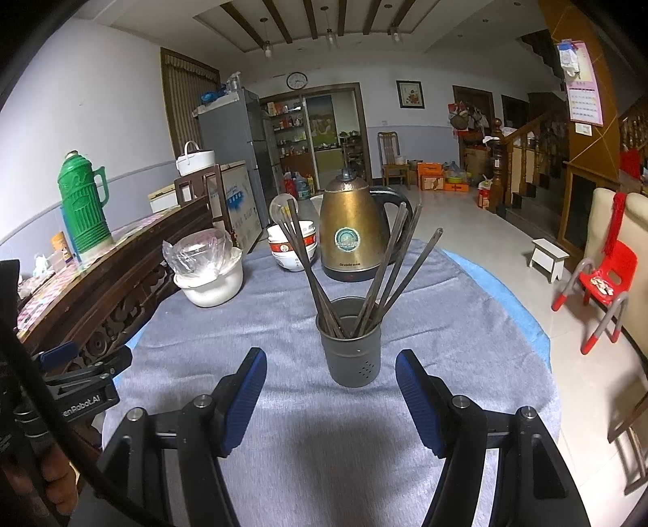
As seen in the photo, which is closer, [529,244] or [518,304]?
[518,304]

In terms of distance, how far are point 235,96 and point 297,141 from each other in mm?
2092

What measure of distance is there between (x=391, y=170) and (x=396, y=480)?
457.6 centimetres

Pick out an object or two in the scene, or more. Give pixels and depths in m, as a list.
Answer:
- grey tablecloth (283, 324): 0.463 m
- grey utensil holder (350, 352): 0.283 m

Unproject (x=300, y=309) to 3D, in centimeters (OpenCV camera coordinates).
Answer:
(-5.6, 4.6, 49.7)

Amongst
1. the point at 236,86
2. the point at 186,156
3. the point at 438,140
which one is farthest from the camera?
the point at 438,140

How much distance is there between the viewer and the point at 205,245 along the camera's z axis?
48.8cm

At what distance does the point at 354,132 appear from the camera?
421.6 centimetres

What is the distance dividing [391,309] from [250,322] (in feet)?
0.903

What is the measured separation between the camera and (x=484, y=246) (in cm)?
186.9

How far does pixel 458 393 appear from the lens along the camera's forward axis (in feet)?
0.910

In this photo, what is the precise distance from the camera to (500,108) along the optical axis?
126.79 inches

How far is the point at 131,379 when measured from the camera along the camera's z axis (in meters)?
0.358

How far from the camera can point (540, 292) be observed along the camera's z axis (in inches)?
48.52

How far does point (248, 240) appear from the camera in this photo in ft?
7.641

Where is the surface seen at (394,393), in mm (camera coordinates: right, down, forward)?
(90, 144, 305)

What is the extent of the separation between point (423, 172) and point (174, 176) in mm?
3677

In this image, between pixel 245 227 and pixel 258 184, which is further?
pixel 258 184
